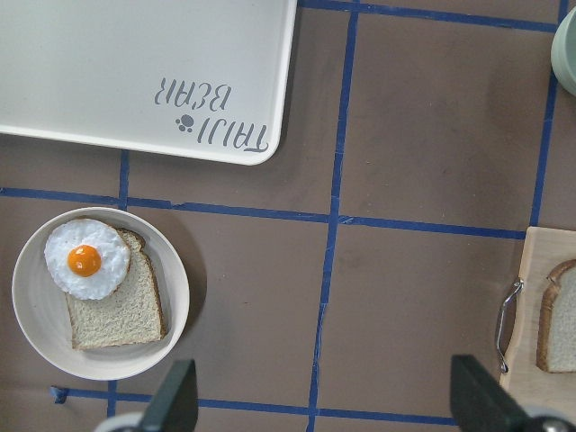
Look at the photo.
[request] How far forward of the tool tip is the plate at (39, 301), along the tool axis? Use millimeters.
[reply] Still 312 mm.
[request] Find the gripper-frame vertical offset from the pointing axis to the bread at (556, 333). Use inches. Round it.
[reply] You'd move 4 in down.
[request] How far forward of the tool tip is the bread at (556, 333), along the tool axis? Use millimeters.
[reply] Still 310 mm.
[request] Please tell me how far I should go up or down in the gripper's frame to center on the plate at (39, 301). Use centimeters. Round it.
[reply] Go 8 cm down.
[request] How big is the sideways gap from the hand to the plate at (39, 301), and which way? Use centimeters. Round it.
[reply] 30 cm to the left, approximately.
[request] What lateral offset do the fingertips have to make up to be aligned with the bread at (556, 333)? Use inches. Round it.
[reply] Just about 12 in to the right.
